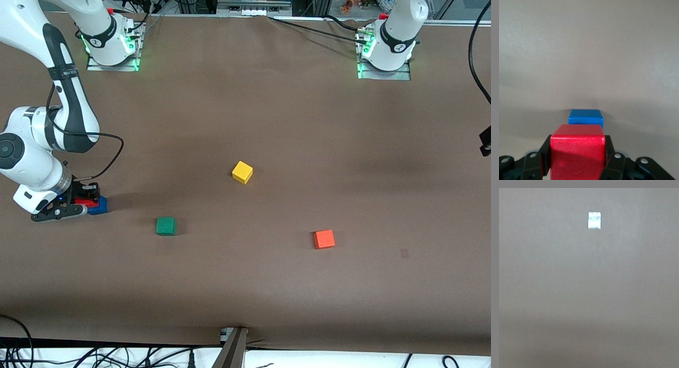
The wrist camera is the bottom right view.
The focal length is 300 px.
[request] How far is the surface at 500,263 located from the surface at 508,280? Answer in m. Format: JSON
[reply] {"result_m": 0.039}
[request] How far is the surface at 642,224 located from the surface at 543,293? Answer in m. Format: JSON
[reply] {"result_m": 0.236}
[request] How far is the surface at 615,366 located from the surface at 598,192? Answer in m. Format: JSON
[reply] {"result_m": 0.346}
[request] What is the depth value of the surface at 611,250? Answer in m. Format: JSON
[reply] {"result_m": 0.596}
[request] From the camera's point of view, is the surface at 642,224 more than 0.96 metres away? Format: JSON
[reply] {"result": false}
